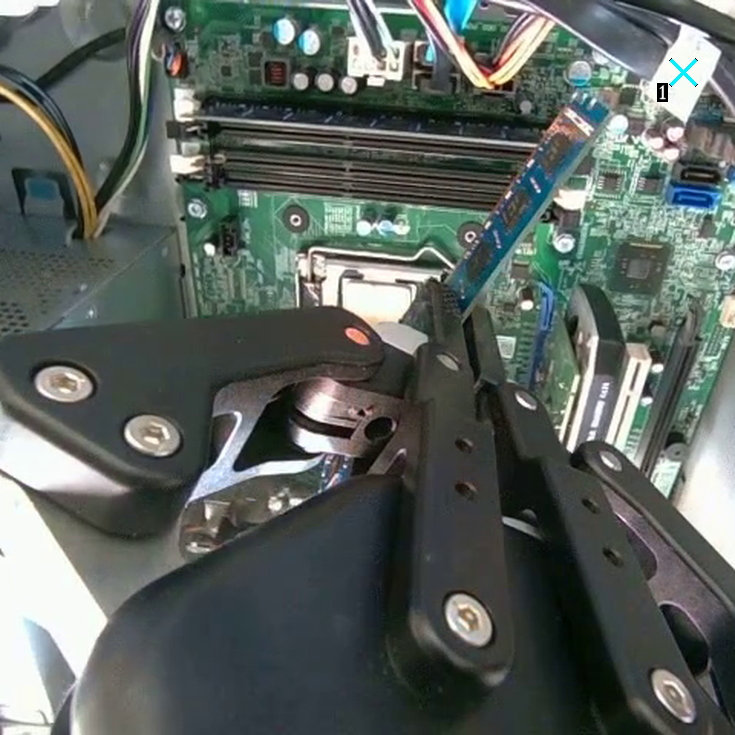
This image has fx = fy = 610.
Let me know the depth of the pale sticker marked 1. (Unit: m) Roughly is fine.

0.16

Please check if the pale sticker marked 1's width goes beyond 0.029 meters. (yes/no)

No

